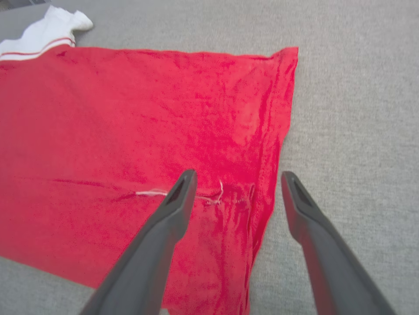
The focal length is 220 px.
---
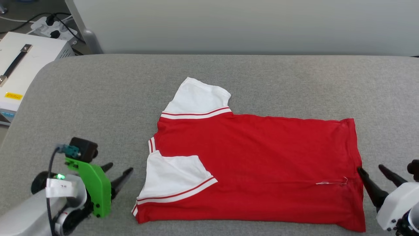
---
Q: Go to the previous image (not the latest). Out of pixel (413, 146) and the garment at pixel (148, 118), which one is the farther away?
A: Looks like the garment at pixel (148, 118).
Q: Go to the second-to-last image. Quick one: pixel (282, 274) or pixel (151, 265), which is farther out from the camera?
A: Pixel (282, 274) is the more distant one.
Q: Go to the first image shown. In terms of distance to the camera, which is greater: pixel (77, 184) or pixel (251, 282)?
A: Pixel (77, 184).
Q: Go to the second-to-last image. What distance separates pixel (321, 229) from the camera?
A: Roughly 7.1 cm.
